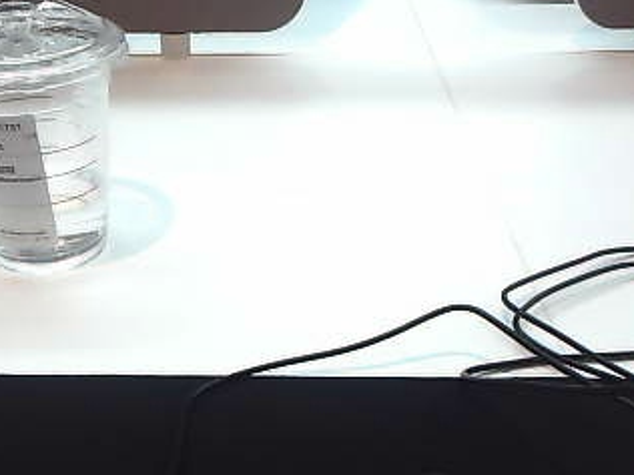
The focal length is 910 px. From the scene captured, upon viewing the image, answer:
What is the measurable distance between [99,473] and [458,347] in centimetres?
16.0

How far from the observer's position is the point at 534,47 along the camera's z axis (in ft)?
2.478

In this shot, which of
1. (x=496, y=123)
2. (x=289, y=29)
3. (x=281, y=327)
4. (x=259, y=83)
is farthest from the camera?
(x=289, y=29)

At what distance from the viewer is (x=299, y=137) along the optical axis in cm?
58.7

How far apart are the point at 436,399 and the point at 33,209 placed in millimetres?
202

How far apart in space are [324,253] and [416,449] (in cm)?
15.2

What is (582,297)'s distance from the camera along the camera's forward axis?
427mm

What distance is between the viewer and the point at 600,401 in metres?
0.353

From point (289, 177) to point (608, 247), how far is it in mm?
180

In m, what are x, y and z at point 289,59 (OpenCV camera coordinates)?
(-0.022, -0.142, 0.725)

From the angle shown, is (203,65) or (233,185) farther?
(203,65)

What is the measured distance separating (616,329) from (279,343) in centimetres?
14.6

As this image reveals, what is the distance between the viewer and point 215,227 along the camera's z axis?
1.572 ft

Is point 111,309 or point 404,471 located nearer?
point 404,471

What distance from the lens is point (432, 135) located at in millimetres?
593

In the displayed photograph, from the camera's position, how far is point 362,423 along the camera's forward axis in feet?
1.103

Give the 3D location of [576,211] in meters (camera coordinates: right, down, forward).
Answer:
(0.139, -0.014, 0.502)

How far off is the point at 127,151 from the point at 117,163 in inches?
0.70

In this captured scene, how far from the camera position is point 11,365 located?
0.372m

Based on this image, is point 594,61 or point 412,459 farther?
point 594,61

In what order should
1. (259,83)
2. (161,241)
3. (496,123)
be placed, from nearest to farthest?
(161,241), (496,123), (259,83)

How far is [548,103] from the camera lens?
2.118 ft

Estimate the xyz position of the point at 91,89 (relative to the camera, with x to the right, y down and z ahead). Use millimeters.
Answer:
(-101, -67, 404)
